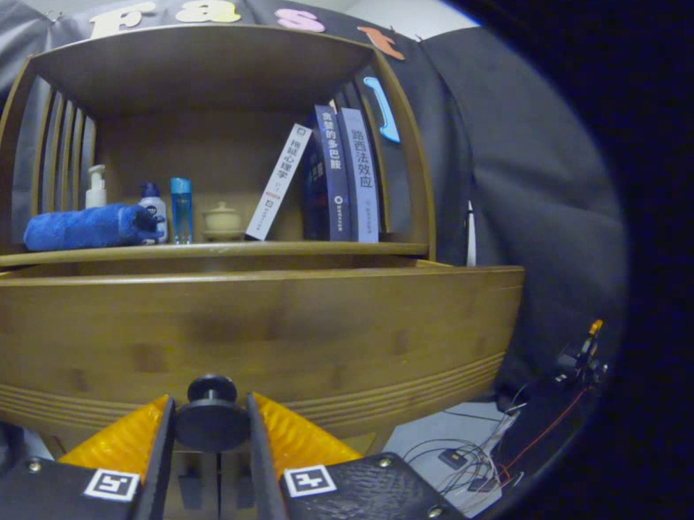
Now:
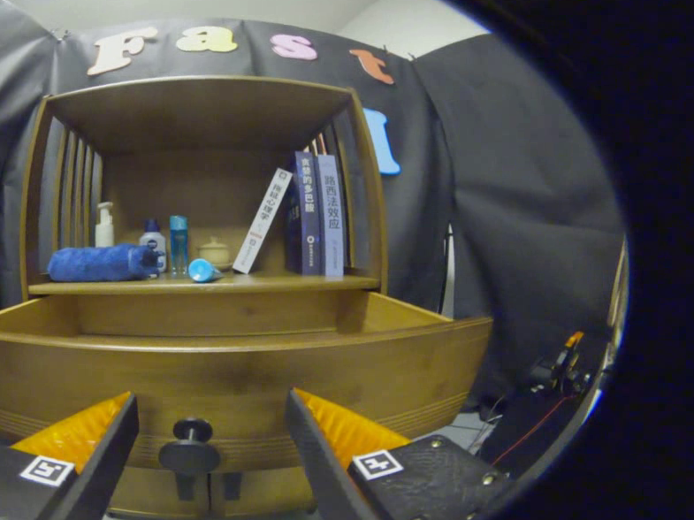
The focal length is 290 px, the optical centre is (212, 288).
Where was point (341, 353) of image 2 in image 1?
moved
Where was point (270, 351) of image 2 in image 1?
moved
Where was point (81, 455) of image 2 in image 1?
on the gripper
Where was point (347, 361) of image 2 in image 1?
moved
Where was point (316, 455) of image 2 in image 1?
on the gripper
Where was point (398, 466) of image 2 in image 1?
on the gripper
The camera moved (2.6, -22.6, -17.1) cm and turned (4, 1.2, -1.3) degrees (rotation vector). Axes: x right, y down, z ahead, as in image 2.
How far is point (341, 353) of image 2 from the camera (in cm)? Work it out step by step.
Match in image 1: it moved, so can't triangulate
Depth by eye ≈ 15.4 cm
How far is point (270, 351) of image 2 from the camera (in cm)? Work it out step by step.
Match in image 1: it moved, so can't triangulate
Depth by eye ≈ 15.4 cm
